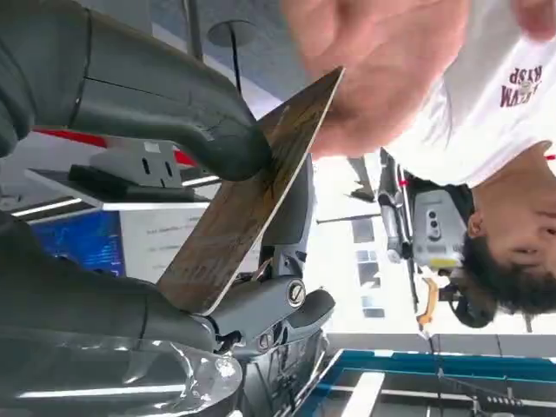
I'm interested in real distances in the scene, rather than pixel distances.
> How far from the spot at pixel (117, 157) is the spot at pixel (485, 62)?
~89.2 cm.
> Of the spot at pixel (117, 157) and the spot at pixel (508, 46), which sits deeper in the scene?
The spot at pixel (117, 157).
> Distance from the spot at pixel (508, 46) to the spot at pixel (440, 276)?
~136.8 cm.
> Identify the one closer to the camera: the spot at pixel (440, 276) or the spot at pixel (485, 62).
The spot at pixel (485, 62).
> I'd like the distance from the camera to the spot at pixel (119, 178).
~101.7 cm.
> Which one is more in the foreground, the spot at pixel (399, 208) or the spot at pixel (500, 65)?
The spot at pixel (500, 65).
